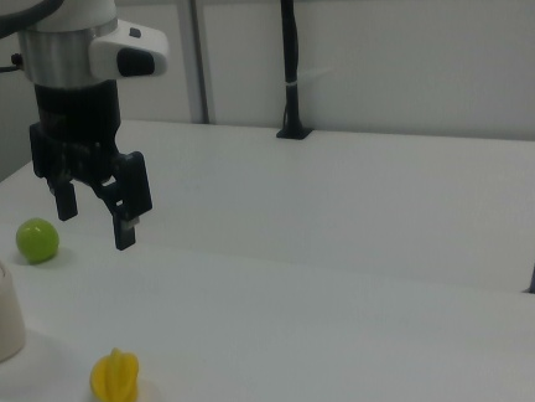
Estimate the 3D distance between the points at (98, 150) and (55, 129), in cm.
4.3
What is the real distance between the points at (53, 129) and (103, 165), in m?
0.055
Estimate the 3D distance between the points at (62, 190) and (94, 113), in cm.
13.2
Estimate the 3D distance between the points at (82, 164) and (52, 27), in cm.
13.2
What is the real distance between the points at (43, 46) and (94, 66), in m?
0.045
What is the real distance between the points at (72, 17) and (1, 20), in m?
0.076
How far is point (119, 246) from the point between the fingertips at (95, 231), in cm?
5.0
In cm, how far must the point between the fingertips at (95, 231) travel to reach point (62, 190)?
5.6
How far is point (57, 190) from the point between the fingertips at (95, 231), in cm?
5.9
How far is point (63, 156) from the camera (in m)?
0.724
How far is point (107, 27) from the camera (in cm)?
64.0
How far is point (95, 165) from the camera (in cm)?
70.8
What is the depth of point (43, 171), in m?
0.781
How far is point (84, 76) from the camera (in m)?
0.646
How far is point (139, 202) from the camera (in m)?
0.713
